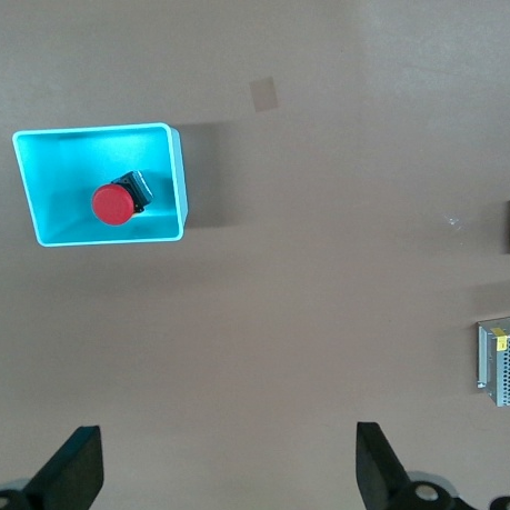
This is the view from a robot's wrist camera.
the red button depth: 0.392 meters
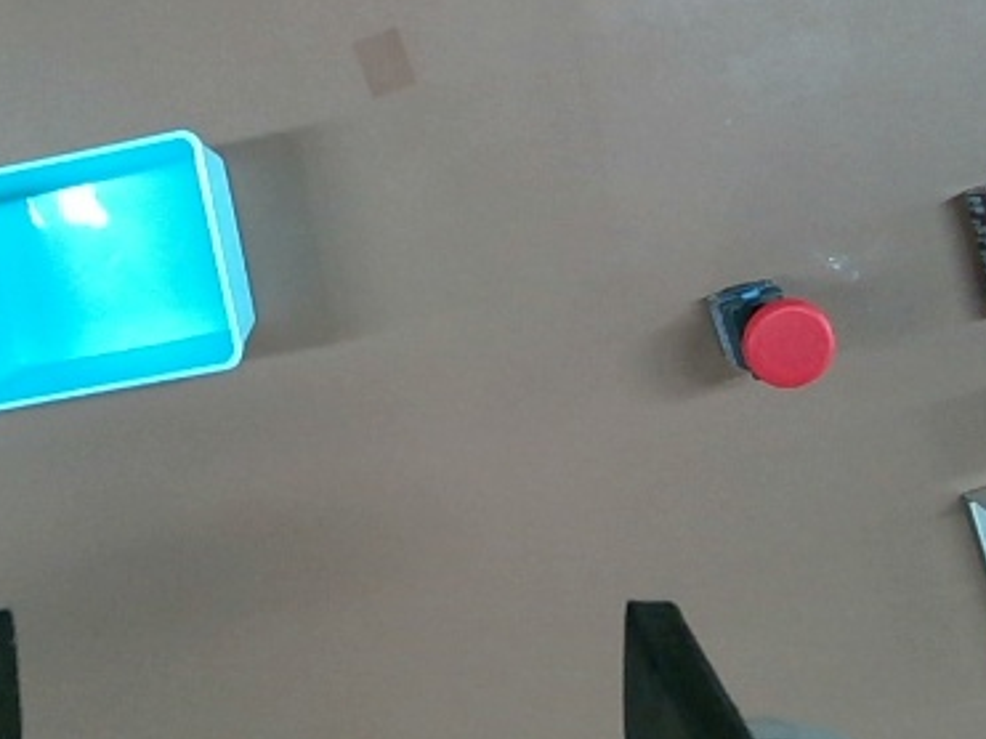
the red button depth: 0.436 meters
